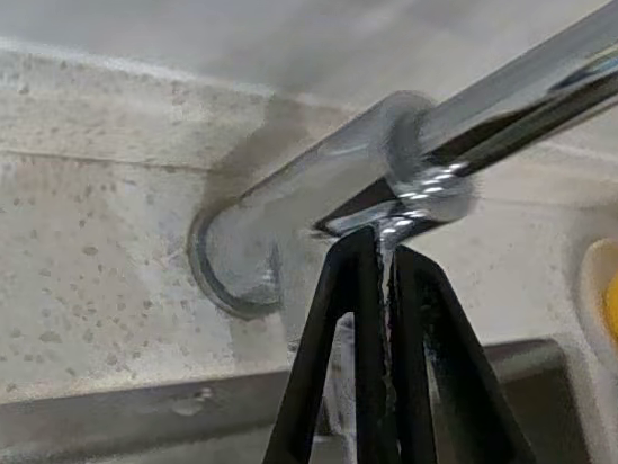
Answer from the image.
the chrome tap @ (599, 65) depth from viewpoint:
19.9 cm
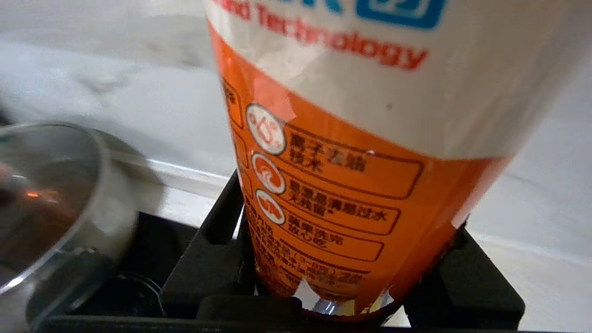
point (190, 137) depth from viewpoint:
38.7 cm
